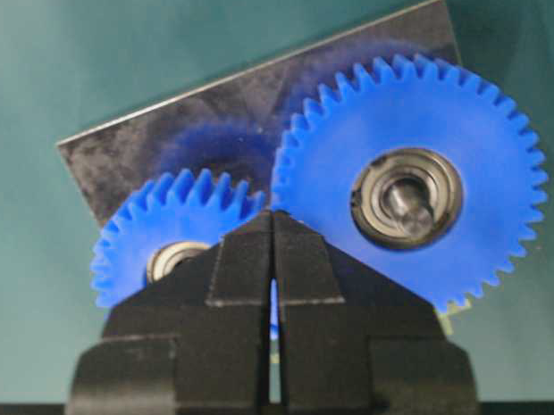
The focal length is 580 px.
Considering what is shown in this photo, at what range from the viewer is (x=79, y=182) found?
21.3cm

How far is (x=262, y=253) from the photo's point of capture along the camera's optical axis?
4.70 inches

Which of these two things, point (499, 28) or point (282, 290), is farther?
point (499, 28)

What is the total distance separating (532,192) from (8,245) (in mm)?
212

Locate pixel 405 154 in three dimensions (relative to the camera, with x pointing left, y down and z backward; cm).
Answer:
(-3.8, -1.6, -17.3)

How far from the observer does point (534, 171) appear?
17.2 cm

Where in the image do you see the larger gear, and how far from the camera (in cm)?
(409, 189), 17.3 cm

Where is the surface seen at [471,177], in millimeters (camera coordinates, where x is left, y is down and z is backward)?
(-58, -9, -174)

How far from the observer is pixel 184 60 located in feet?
0.717

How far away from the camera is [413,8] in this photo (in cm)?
19.4

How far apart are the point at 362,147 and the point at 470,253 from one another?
4.9 centimetres

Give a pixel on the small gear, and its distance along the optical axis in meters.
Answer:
(142,246), 0.182 meters

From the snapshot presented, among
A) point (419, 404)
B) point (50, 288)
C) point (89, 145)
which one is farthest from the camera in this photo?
point (50, 288)

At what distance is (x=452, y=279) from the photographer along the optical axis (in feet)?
0.611

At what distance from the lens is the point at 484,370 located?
0.910 ft

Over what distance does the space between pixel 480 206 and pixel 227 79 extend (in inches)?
3.68

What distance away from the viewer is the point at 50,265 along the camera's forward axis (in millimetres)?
258
